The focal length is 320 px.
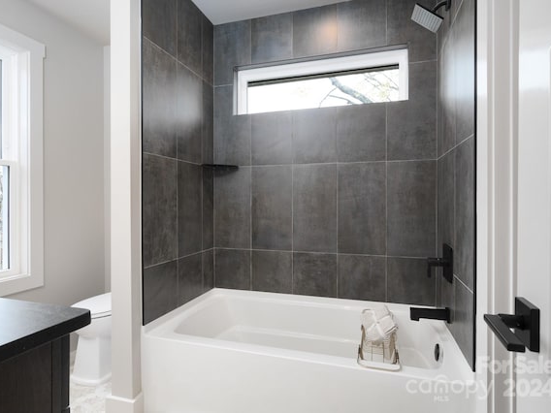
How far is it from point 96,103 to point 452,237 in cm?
298

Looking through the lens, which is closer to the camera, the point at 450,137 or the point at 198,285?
the point at 450,137

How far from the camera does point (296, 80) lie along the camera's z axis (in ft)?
8.31

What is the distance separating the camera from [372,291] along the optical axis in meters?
2.27

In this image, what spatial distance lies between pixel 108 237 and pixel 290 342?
192cm

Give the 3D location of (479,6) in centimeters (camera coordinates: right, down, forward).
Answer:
(68, -67, 111)

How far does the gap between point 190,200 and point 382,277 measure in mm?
1431

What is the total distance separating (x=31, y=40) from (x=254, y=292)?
8.19 ft

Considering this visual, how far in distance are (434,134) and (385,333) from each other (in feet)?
4.28

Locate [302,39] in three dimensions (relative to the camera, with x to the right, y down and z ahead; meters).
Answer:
(0.19, -1.23, 2.40)

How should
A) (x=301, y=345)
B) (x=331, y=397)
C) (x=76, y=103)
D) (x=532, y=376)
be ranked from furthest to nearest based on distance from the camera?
(x=76, y=103)
(x=301, y=345)
(x=331, y=397)
(x=532, y=376)

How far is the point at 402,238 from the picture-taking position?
220 cm

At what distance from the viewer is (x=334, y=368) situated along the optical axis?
1.49m

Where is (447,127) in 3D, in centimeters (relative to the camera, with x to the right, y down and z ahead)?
(93, -43, 179)

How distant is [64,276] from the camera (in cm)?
260

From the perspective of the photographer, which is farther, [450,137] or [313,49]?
[313,49]

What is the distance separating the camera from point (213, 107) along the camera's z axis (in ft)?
8.52

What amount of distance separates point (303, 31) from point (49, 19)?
1.96 metres

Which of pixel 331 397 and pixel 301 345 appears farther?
pixel 301 345

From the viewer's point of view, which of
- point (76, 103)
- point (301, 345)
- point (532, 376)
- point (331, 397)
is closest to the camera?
point (532, 376)

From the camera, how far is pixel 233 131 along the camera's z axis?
2.55 metres

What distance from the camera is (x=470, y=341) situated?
1.30 metres

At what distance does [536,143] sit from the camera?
75cm
